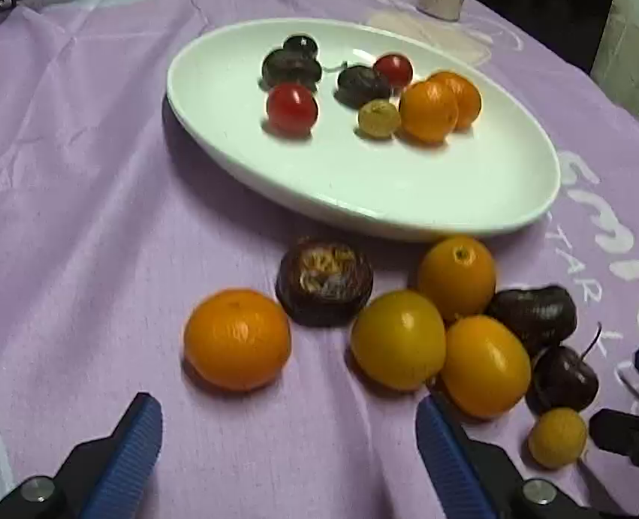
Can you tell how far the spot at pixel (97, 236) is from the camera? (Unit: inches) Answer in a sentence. Along the camera's viewing axis, the spot at pixel (97, 236) is 7.3 inches out.
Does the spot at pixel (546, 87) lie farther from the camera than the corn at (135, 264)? I'd need a view that shows the corn, and this one doesn't.
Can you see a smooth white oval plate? Yep
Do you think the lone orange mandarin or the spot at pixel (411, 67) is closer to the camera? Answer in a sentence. Between the lone orange mandarin and the spot at pixel (411, 67), the one more in the foreground is the lone orange mandarin.
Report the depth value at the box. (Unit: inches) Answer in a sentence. No box in view, so I can't say.
